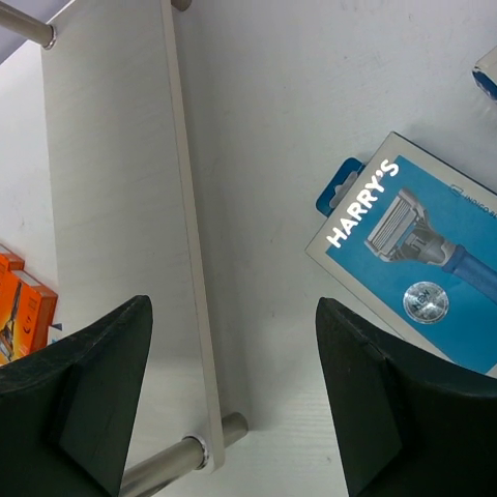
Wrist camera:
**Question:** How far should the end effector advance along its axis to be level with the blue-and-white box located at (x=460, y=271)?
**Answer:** 7.5 cm

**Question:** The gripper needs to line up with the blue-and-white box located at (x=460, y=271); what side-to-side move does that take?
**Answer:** Right by 15.0 cm

